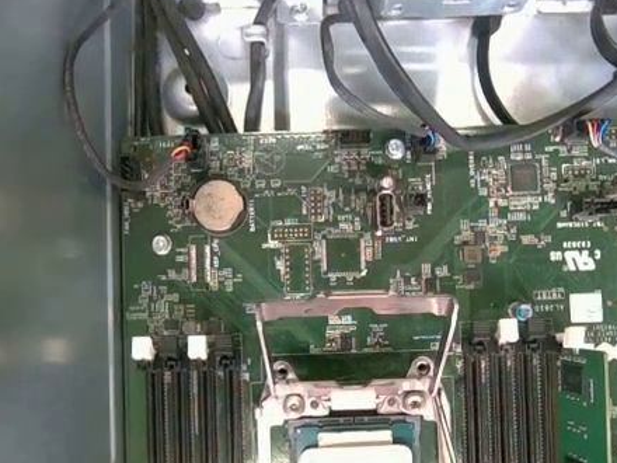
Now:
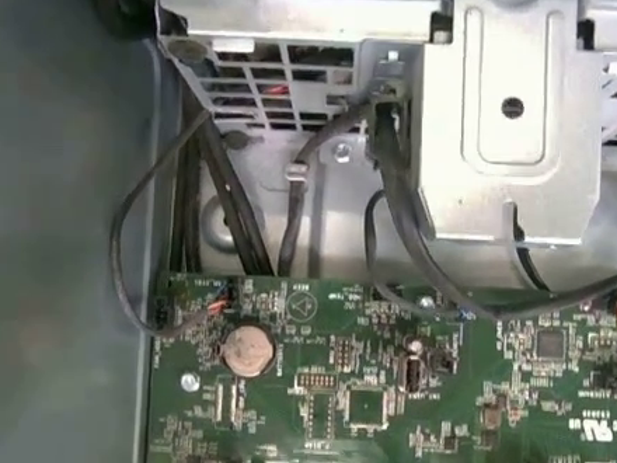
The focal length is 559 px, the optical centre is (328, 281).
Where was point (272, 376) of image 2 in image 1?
[245, 232]
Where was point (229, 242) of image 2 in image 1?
[192, 110]
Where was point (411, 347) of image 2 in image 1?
[382, 184]
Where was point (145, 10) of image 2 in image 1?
out of view
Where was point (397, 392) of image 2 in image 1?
[374, 237]
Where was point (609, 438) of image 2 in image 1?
[591, 267]
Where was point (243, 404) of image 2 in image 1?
[218, 263]
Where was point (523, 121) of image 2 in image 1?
out of view
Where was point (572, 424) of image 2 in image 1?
[554, 256]
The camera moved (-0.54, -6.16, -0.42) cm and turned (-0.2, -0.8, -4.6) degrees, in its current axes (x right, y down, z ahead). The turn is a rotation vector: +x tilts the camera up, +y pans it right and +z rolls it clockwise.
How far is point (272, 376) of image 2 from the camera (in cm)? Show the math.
Match in image 1: (245, 232)
Lens distortion: small
Corrected for the turn = (245, 232) rotated by (0.2, 0.8, 4.6) degrees = (257, 224)
Disparity in y = 224 - 376 = -152 px
Pixels from centre = 224 - 281 = -57 px
Depth = (focal length * move down - pixels from centre * move ahead) / disparity = (559 * (-6.16) - (-57) * (-0.42)) / (-152) = (-3443.44 - 23.94) / (-152) = -3467.38 / (-152) = 22.8 cm
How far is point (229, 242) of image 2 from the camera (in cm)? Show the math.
Match in image 1: (192, 110)
Lens distortion: small
Corrected for the turn = (192, 110) rotated by (0.2, 0.8, 4.6) degrees = (214, 98)
Disparity in y = 98 - 242 = -144 px
Pixels from centre = 98 - 281 = -183 px
Depth = (focal length * move down - pixels from centre * move ahead) / disparity = (559 * (-6.16) - (-183) * (-0.42)) / (-144) = (-3443.44 - 76.86) / (-144) = -3520.3 / (-144) = 24.4 cm
